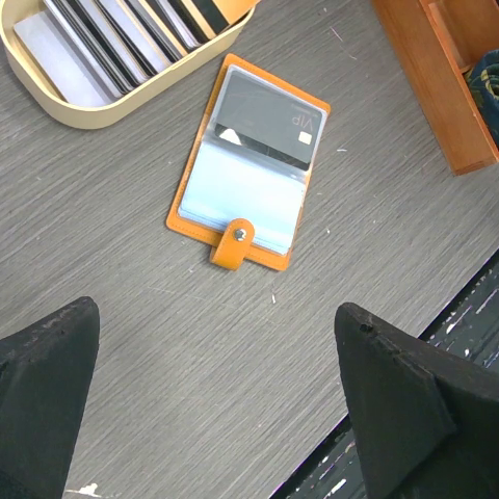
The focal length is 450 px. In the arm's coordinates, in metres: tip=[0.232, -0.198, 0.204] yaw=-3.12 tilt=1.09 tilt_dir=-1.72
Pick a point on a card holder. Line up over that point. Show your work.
Card holder: at (211, 234)
Where the gripper would land: (136, 322)
Gap right in the picture ≈ 0.053 m
Gap up in the picture ≈ 0.069 m
Picture right, in the arm's axes = (cos(yaw), sin(yaw)) = (cos(-3.12), sin(-3.12)) = (-1.000, -0.022)
Picture up, in the arm's axes = (-sin(yaw), cos(yaw)) = (0.022, -1.000)
Move = gap right × picture right + gap up × picture up = 0.053 × (-1.000, -0.022) + 0.069 × (0.022, -1.000) = (-0.051, -0.070) m
New position = tip + move = (0.232, -0.198) + (-0.051, -0.070) = (0.181, -0.268) m
Length of the move = √((-0.051)² + (-0.070)²) = 0.087 m
Lined up before the move (within 0.02 m)? 0.087 ≥ 0.02, so no
